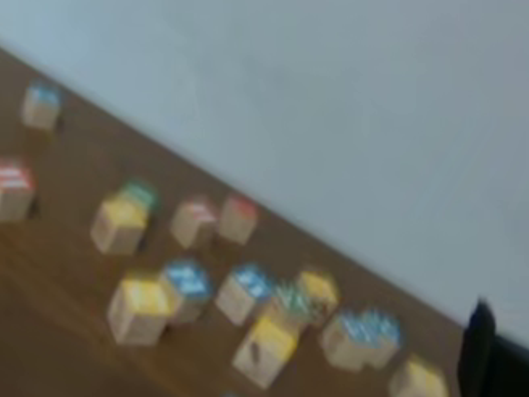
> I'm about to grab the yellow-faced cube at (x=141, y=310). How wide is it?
1.5 in.
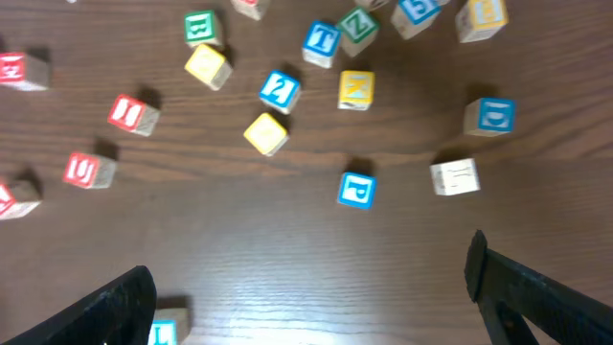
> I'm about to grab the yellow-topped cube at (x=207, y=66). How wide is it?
1.6 in.
